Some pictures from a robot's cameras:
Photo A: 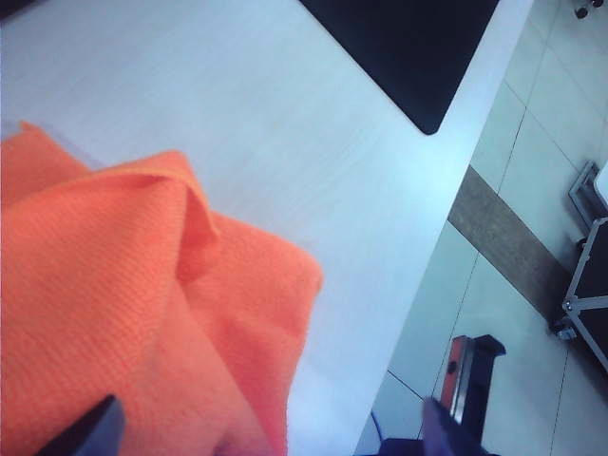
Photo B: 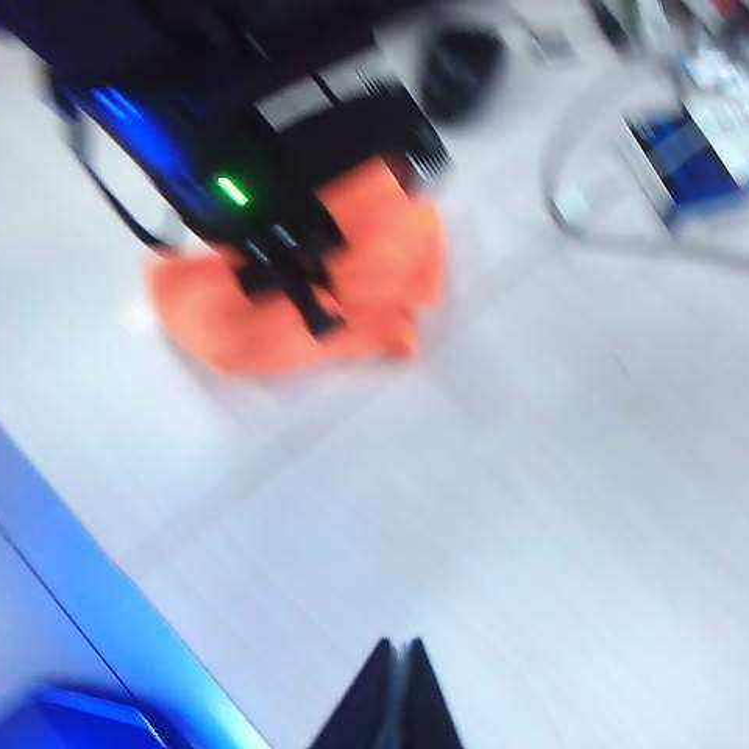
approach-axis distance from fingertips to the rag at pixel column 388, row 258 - 31.1 cm
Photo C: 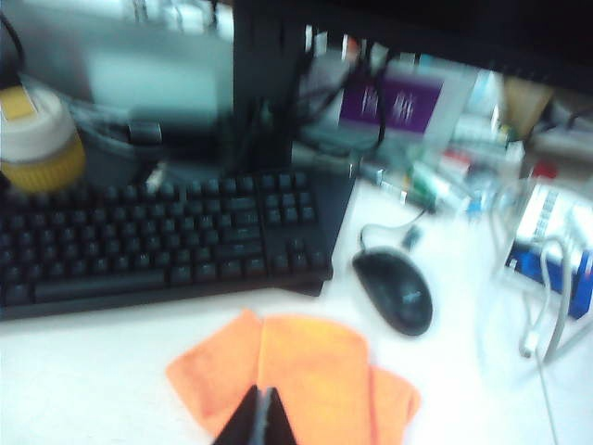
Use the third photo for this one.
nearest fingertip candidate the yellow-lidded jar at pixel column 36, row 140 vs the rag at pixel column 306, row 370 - The rag
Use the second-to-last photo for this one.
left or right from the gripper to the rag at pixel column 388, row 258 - Left
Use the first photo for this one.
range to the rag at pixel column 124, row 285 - 12.6 cm
